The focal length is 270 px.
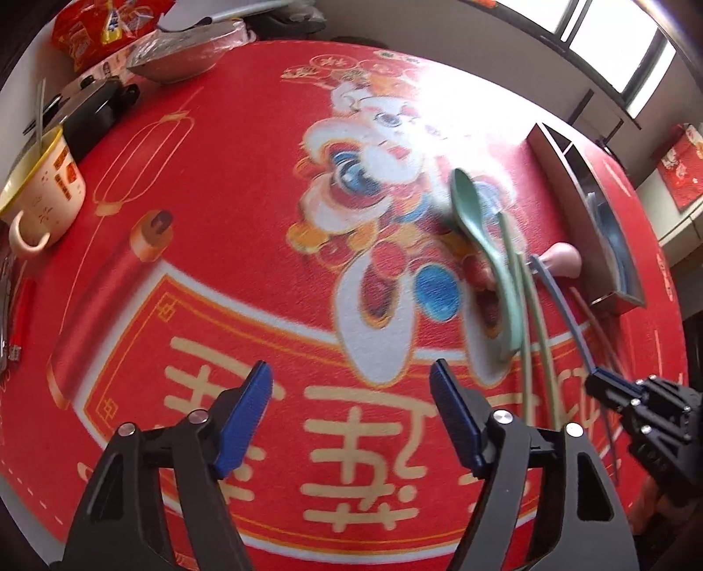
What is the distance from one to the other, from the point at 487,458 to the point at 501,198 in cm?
23.3

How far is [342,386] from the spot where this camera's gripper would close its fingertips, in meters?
0.017

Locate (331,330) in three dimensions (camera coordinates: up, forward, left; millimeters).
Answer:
(-21, 149, 10)

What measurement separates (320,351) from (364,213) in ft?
0.325

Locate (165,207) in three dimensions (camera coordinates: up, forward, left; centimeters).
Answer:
(6.5, 16.6, 14.1)

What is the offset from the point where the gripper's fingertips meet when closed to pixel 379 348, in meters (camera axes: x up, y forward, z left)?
(0.004, 0.018, -0.017)

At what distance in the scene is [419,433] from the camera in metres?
0.132

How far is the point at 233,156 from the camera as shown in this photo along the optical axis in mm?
193

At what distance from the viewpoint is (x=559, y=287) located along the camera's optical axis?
0.186 m

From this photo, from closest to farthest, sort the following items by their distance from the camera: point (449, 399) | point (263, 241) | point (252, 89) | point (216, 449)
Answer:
point (216, 449)
point (449, 399)
point (263, 241)
point (252, 89)

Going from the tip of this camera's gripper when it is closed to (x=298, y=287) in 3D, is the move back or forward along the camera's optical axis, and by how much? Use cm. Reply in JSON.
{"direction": "forward", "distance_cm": 2.6}

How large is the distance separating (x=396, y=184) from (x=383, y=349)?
0.129 metres

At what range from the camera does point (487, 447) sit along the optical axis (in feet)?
0.208

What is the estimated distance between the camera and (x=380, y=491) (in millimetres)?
117

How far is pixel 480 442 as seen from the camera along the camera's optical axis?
0.214 feet

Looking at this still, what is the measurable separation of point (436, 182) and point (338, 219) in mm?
97

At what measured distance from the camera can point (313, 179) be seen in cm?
19.0

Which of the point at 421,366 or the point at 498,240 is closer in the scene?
the point at 421,366

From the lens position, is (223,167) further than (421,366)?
Yes

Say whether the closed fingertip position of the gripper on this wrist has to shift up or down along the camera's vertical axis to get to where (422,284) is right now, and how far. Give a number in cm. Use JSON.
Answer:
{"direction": "up", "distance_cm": 4.0}

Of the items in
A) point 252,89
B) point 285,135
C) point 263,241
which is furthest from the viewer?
point 252,89

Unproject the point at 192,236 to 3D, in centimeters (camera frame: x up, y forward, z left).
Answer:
(3.8, 16.0, 10.7)

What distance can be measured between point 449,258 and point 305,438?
146mm

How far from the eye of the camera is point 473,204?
0.188 m

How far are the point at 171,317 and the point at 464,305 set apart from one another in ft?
0.607

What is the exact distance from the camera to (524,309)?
162mm

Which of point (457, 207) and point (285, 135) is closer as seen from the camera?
point (457, 207)
